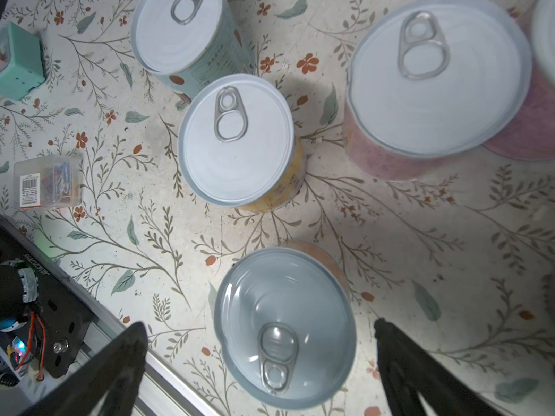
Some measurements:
point (275,192) compared to point (19,60), nearer ... point (275,192)
foreground pick, point (326,103) vs point (112,44) ... point (326,103)
distance camera to point (56,105) (millimeters) ... 262
point (48,111) distance to camera (millimeters) ... 265
